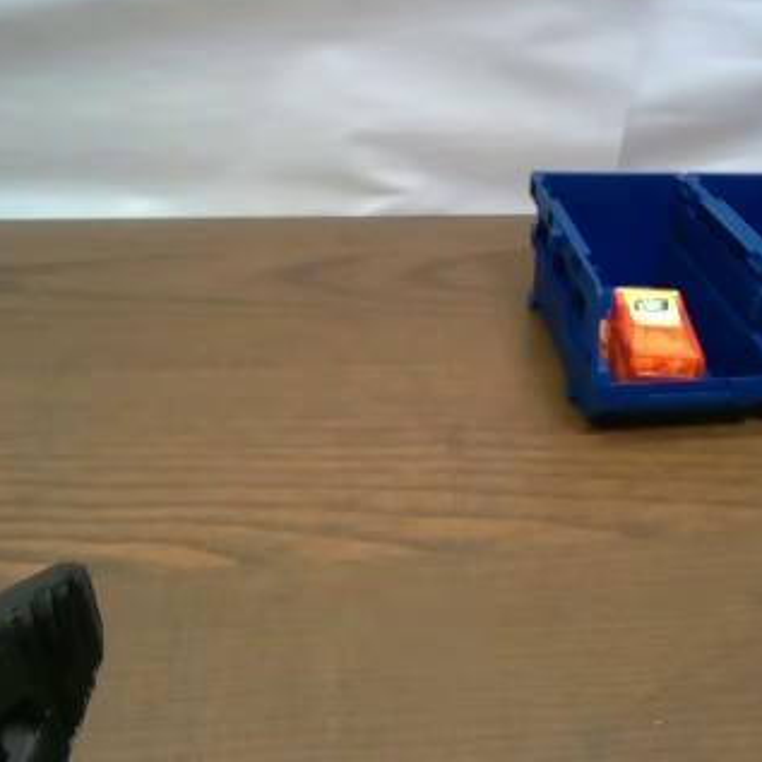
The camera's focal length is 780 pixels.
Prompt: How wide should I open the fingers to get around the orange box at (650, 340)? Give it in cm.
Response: 4.7

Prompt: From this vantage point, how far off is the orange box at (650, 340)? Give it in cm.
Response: 39.0

